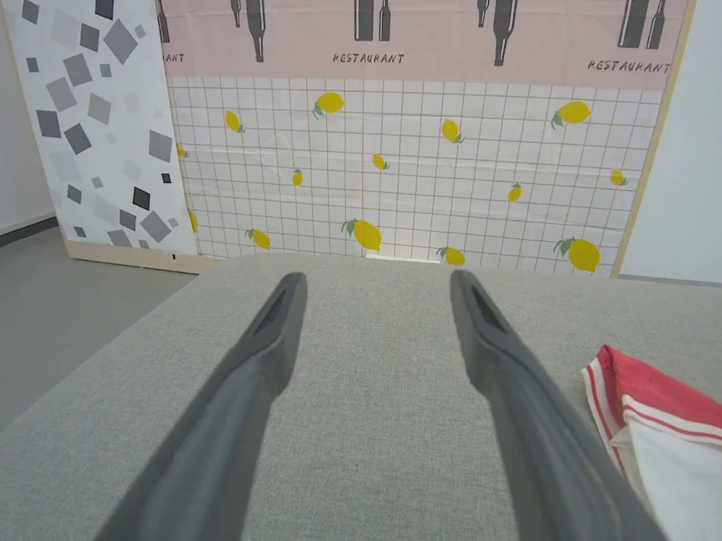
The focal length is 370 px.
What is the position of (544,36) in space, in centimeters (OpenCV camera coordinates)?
(40.9, -52.2, 77.7)

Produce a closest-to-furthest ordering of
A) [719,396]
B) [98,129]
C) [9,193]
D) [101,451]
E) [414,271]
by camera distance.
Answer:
[101,451]
[719,396]
[414,271]
[98,129]
[9,193]

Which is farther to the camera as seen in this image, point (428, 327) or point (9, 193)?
point (9, 193)

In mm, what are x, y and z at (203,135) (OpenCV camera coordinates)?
(-453, -389, 1035)

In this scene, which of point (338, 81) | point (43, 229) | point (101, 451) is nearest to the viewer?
point (101, 451)

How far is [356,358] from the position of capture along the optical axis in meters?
0.337

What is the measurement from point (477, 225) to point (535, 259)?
186mm

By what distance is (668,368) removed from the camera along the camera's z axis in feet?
1.037

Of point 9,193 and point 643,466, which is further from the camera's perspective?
point 9,193

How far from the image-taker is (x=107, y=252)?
4.374 feet

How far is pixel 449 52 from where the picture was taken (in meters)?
0.826

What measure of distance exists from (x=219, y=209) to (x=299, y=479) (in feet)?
3.394

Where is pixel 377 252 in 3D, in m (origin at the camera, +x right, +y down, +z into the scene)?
(0.049, -0.057, 1.080)

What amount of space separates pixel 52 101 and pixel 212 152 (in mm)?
550

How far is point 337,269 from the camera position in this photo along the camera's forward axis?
51.4 centimetres

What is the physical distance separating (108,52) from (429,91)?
2.937ft

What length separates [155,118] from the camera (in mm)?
1040

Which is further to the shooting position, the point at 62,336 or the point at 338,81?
the point at 62,336

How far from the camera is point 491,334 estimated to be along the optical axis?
0.086 meters

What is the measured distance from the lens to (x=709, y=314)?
40.3 centimetres

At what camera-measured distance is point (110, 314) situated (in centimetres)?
108.8

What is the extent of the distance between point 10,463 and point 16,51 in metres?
1.335
